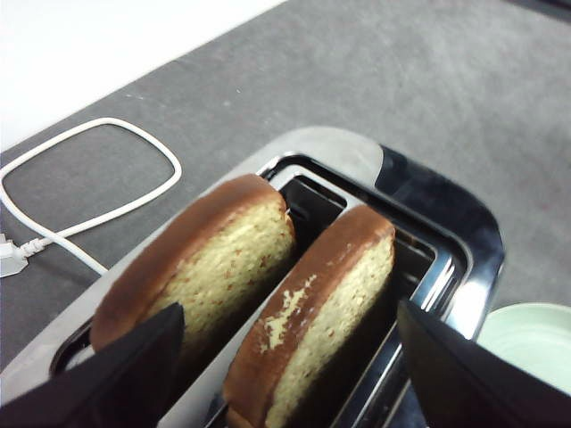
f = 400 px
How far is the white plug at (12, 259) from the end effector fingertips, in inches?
The gap is 14.6 inches.
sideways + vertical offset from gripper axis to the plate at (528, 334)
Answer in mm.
It's 212 millimeters right and 160 millimeters down.
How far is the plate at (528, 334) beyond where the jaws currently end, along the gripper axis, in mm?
Approximately 202 millimeters.
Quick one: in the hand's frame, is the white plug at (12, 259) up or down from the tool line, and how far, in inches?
Move 4.0 inches down.
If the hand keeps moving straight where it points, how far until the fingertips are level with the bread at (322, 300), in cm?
Close to 1.7 centimeters.
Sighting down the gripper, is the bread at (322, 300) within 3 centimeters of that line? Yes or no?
Yes.
